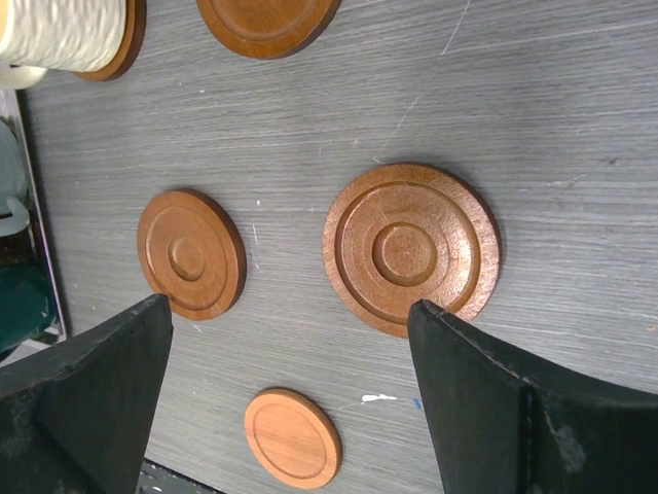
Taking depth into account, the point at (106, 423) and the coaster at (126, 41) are 12.5 inches apart.
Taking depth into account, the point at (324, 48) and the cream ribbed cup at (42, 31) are 7.2 inches apart.
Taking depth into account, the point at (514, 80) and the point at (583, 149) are 1.9 inches apart.
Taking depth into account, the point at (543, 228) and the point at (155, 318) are 8.1 inches apart.
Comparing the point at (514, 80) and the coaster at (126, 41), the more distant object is the coaster at (126, 41).
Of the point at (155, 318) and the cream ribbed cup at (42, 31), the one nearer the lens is the point at (155, 318).
